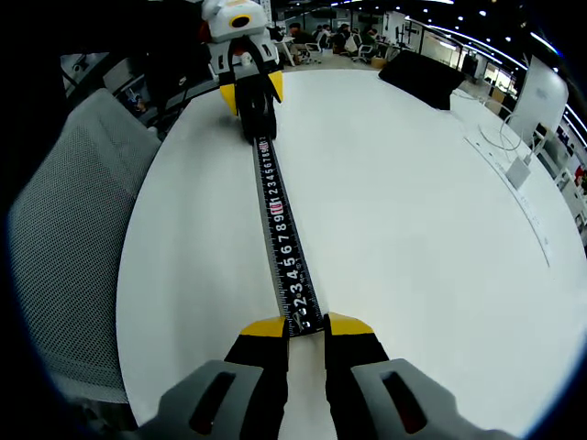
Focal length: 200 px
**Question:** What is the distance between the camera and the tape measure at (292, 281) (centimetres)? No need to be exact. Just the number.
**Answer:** 13

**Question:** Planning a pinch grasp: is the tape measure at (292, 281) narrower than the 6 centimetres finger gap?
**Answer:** yes

